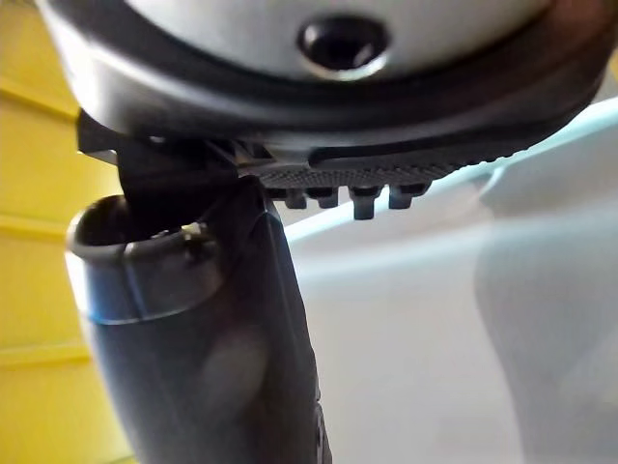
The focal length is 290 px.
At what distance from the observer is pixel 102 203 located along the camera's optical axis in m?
0.063

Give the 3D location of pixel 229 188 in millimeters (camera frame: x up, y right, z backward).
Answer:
(10, -18, -60)

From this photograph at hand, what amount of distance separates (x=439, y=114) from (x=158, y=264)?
57 millimetres

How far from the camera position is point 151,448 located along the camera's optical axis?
0.062 m

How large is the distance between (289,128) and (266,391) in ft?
0.188

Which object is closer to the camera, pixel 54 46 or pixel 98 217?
pixel 98 217

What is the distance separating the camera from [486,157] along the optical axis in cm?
6.6

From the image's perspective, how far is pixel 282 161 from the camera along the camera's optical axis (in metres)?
0.067

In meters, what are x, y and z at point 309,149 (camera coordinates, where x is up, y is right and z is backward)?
(0.018, -0.001, -0.061)

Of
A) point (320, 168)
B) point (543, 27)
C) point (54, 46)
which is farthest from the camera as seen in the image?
point (54, 46)

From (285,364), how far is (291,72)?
0.065 meters

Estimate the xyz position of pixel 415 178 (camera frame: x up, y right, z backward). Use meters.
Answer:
(0.015, 0.027, -0.078)

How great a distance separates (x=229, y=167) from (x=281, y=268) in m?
0.027

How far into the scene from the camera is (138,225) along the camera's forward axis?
6.0 cm

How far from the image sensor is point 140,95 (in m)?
0.051

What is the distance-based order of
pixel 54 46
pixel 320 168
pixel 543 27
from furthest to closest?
pixel 54 46 > pixel 320 168 > pixel 543 27

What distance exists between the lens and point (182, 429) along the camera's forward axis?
0.062 m

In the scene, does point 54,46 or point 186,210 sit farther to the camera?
point 54,46

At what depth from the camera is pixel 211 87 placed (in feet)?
0.168

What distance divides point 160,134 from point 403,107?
4.6 cm

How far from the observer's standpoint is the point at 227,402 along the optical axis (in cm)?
6.1

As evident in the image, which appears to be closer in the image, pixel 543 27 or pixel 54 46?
pixel 543 27

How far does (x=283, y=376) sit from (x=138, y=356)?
1.26 inches
